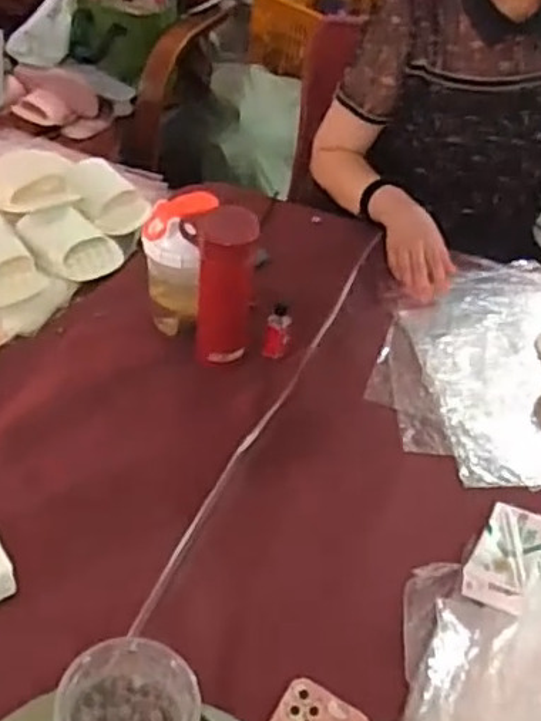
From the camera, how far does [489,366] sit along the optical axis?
3.404 feet

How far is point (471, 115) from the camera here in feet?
3.749

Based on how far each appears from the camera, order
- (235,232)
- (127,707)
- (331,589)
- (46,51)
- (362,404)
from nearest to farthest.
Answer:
(127,707)
(331,589)
(235,232)
(362,404)
(46,51)

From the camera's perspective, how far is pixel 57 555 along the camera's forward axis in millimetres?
788

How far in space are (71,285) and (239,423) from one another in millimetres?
323

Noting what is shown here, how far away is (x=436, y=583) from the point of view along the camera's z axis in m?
0.807

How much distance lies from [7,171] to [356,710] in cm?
82.3

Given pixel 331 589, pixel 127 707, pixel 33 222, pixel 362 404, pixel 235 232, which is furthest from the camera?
pixel 33 222

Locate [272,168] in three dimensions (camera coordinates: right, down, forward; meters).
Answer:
(0.005, -0.476, 1.982)

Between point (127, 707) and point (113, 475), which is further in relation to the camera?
point (113, 475)

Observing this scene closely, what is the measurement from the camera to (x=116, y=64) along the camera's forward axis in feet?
5.791

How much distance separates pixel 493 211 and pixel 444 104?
198mm

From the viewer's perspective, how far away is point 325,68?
129.8cm

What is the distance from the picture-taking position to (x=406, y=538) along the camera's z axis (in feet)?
2.762

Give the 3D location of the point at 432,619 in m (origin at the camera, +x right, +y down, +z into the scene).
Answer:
(0.159, 0.256, 0.778)

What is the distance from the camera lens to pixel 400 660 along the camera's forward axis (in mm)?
752

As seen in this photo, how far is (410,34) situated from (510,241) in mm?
377

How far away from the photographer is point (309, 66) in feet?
4.323

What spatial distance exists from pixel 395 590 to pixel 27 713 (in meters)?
0.363

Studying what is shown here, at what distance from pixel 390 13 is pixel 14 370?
0.707m

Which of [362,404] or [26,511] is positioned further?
[362,404]

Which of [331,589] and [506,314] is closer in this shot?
[331,589]

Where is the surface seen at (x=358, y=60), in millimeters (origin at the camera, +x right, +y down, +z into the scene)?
(127, -435, 1165)
